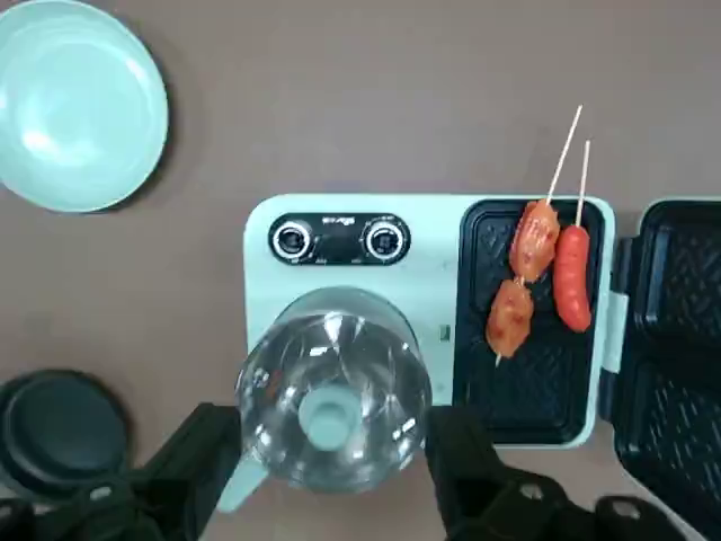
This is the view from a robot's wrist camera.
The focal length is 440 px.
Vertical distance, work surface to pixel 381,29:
0 mm
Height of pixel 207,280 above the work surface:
0 mm
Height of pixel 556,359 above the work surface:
49 mm
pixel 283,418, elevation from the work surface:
154 mm
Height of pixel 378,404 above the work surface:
151 mm
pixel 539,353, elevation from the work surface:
48 mm
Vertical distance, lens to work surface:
465 mm
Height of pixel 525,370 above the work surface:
48 mm
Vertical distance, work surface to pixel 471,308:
49 mm
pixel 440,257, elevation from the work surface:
53 mm
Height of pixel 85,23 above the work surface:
16 mm
